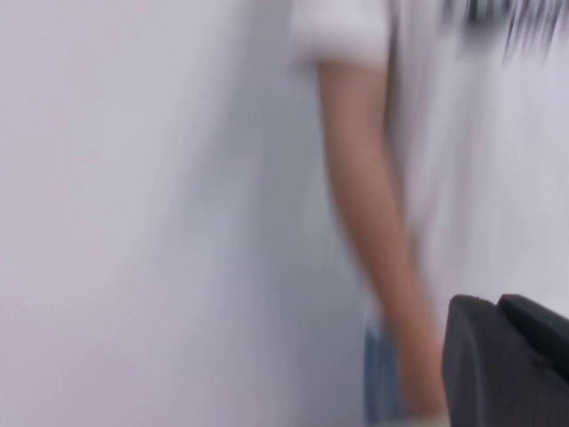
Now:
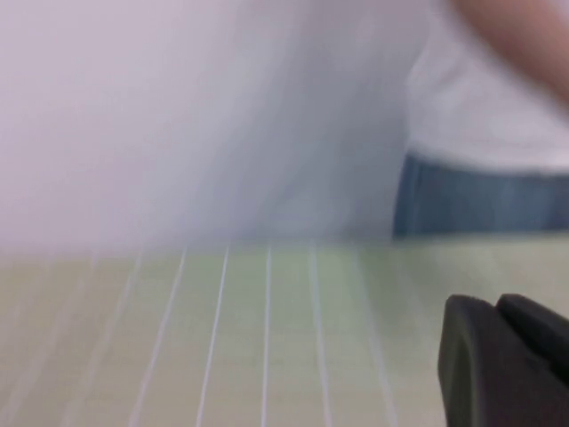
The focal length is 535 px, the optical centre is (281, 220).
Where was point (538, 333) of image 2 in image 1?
on the gripper
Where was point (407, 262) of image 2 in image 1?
out of view
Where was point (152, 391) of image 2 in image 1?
out of view
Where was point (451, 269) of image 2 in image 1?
out of view
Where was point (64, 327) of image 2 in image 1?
out of view
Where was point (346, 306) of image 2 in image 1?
out of view
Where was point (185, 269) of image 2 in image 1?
out of view
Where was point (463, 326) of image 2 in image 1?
on the gripper
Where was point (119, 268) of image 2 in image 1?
out of view
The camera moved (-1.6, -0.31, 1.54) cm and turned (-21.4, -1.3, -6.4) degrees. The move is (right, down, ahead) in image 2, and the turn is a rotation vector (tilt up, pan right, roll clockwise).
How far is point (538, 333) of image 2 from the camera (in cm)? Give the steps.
In image 1: it moves with the camera, so can't triangulate
Depth by eye ~ 9.2 cm
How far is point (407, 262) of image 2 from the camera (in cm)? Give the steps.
In image 1: out of view, so can't triangulate
Depth by eye ~ 53.8 cm
